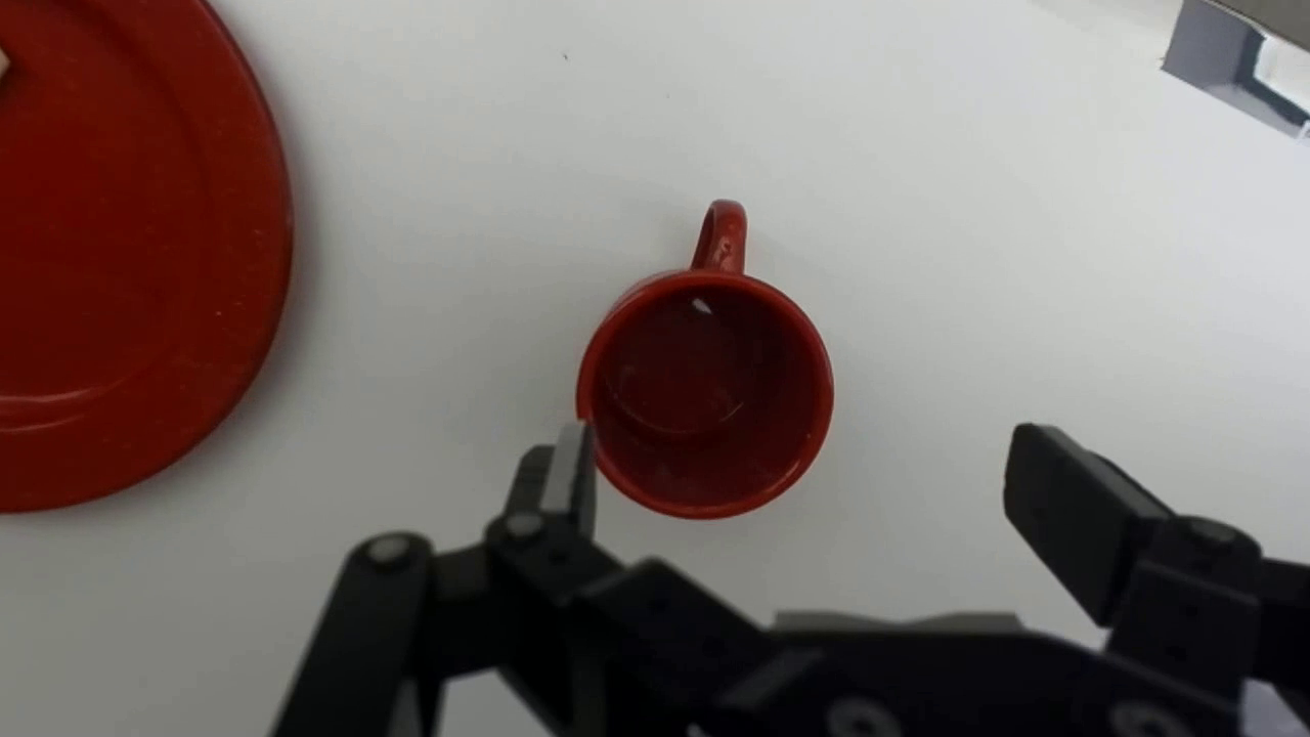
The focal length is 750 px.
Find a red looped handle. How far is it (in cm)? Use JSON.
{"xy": [721, 249], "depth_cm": 27.1}
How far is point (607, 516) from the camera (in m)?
0.363
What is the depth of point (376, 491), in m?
0.353
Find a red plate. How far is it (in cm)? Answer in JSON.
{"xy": [143, 172], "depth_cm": 31.4}
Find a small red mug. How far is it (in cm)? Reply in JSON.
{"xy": [707, 372], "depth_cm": 34.5}
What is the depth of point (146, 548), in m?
0.352
